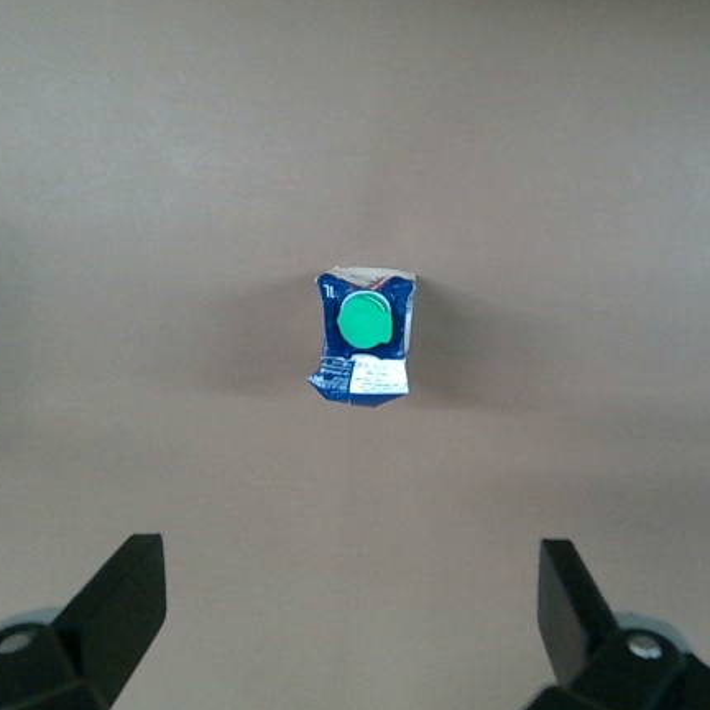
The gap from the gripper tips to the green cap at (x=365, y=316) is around 0.22 m.
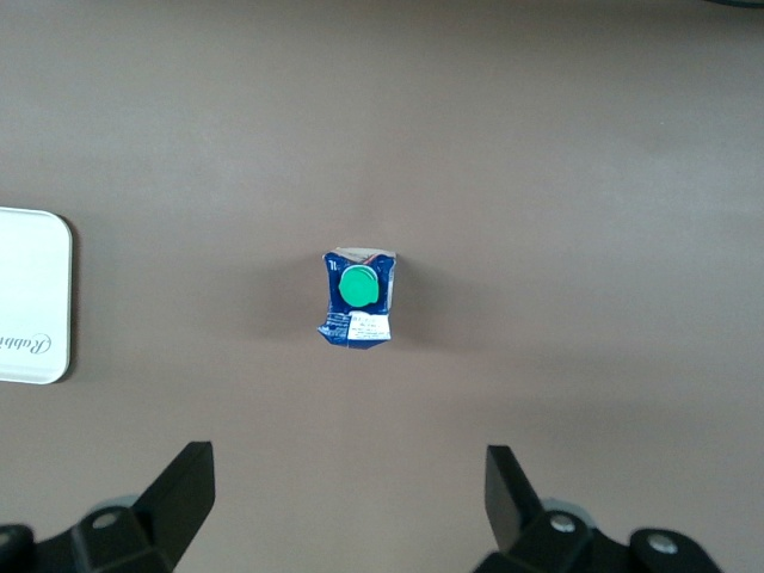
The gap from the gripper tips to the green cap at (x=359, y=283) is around 0.22 m.
